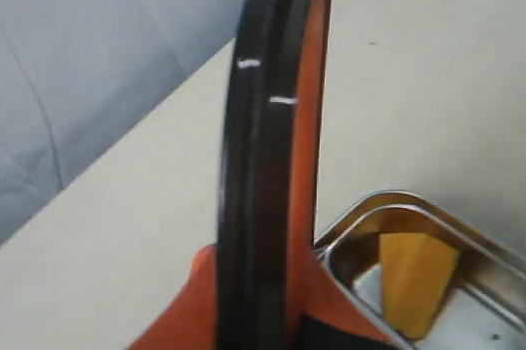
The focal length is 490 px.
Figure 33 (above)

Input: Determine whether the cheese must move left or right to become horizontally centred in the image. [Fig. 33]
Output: left
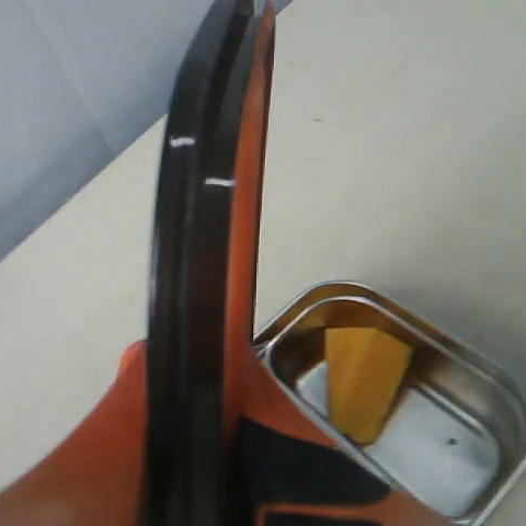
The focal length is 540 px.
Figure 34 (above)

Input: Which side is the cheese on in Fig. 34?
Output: right
